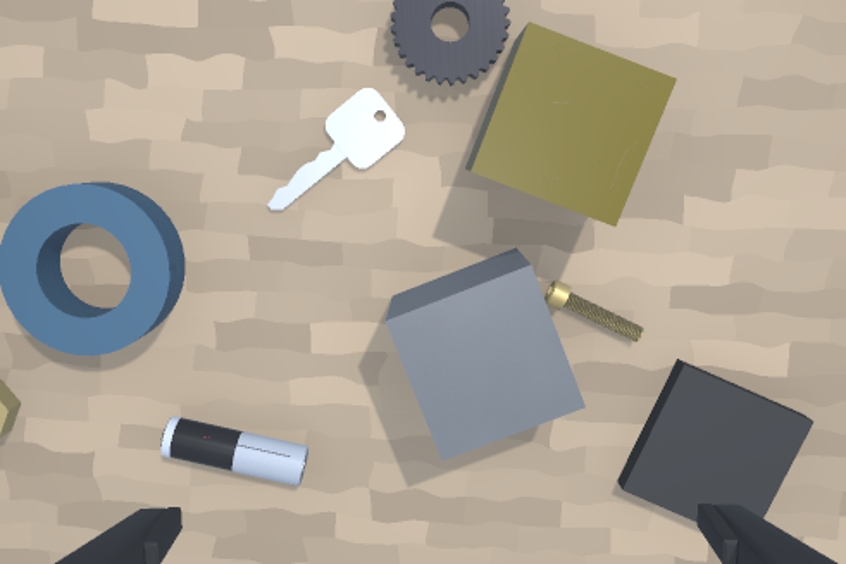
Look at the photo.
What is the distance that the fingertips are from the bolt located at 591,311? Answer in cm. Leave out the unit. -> 16.4
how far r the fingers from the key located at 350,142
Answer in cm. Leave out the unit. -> 17.4
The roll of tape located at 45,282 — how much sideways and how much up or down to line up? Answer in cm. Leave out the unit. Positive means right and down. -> -13.2, -1.3
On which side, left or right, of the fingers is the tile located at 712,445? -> right
